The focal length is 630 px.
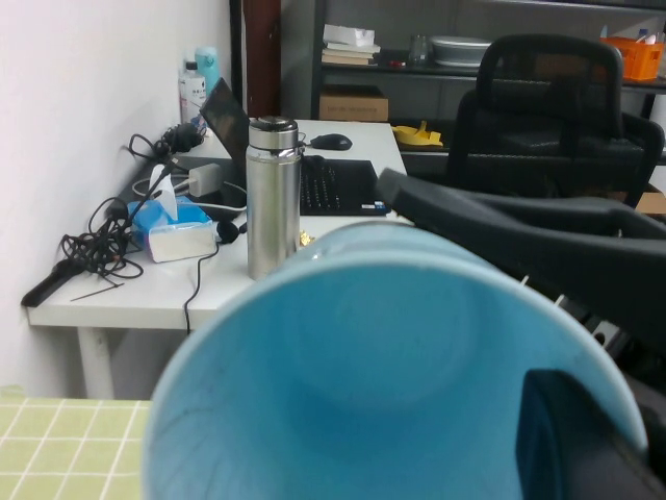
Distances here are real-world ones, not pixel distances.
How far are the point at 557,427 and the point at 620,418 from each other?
0.011m

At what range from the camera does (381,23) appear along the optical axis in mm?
2356

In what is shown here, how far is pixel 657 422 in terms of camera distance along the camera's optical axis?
0.300 ft

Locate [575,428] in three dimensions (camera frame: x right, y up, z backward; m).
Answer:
(0.035, -0.024, -0.089)

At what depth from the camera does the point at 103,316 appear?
75.3 centimetres

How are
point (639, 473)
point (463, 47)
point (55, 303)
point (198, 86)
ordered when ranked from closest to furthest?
1. point (639, 473)
2. point (55, 303)
3. point (198, 86)
4. point (463, 47)

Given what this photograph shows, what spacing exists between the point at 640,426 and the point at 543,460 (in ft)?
0.050

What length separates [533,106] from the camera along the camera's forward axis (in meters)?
1.554

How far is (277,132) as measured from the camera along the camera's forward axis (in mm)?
752

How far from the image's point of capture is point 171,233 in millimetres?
844

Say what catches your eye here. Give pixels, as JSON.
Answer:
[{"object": "cup", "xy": [385, 366]}]

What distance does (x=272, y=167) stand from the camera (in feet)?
2.520

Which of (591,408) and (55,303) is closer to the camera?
(591,408)

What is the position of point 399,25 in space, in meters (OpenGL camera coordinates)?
(0.272, 0.861, -2.356)

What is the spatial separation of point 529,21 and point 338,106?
0.803m

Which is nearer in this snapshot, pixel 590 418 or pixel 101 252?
pixel 590 418

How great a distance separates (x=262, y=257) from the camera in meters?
0.819
